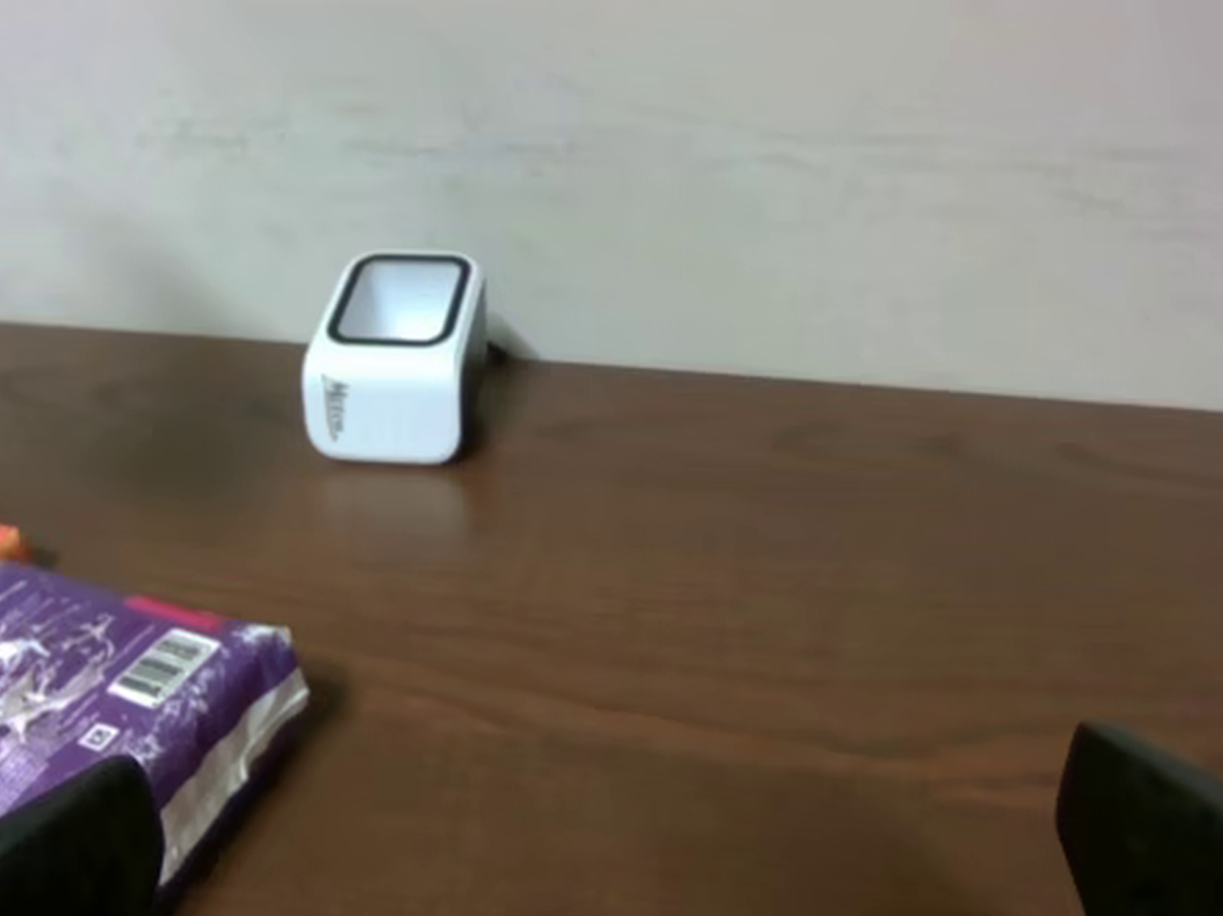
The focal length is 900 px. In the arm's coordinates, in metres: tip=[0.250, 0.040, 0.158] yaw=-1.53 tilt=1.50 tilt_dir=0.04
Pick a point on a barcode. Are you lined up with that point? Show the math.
Barcode: at (186, 648)
Where the gripper would land, going straight down: below the image
Error right in the image ≈ -0.127 m
Error up in the image ≈ 0.156 m
Image right, in the arm's axes = (cos(yaw), sin(yaw)) = (cos(-1.53), sin(-1.53)) = (0.041, -0.999)
Image up, in the arm's axes = (-sin(yaw), cos(yaw)) = (0.999, 0.041)
Move = error right · image right + error up · image up = -0.127 · (0.041, -0.999) + 0.156 · (0.999, 0.041) = (0.151, 0.133) m
Goal = tip + move = (0.250, 0.040) + (0.151, 0.133) = (0.401, 0.173) m
Distance to move = √(0.151² + 0.133²) = 0.201 m
Lined up (within 0.02 m)? 0.201 ≥ 0.02, so no
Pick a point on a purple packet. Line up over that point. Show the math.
Purple packet: at (51, 676)
Where the gripper would land, going straight down: below the image
Error right in the image ≈ -0.160 m
Error up in the image ≈ 0.140 m
Image right, in the arm's axes = (cos(yaw), sin(yaw)) = (cos(-1.53), sin(-1.53)) = (0.041, -0.999)
Image up, in the arm's axes = (-sin(yaw), cos(yaw)) = (0.999, 0.041)
Move = error right · image right + error up · image up = -0.160 · (0.041, -0.999) + 0.140 · (0.999, 0.041) = (0.133, 0.166) m
Goal = tip + move = (0.250, 0.040) + (0.133, 0.166) = (0.383, 0.206) m
Distance to move = √(0.133² + 0.166²) = 0.213 m
Lined up before moving (within 0.02 m)? 0.213 ≥ 0.02, so no
